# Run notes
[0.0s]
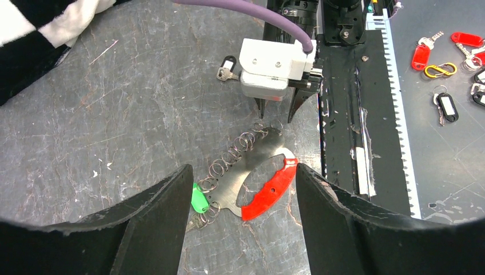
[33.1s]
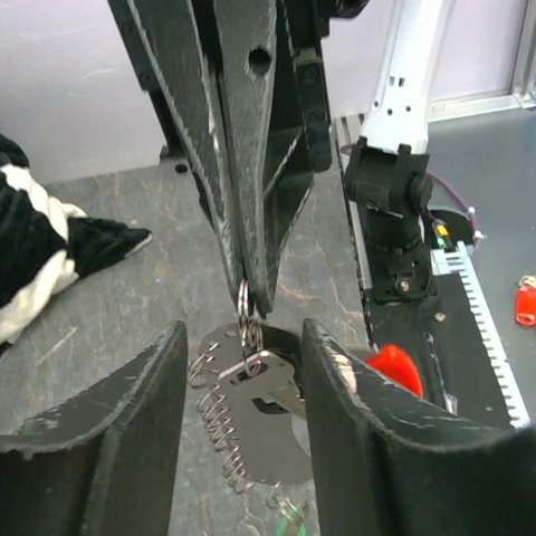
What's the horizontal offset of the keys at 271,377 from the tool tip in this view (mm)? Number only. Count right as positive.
+9

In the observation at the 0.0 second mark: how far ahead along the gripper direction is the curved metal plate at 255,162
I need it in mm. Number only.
129

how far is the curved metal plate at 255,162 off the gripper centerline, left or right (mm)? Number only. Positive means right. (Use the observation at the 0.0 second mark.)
+16

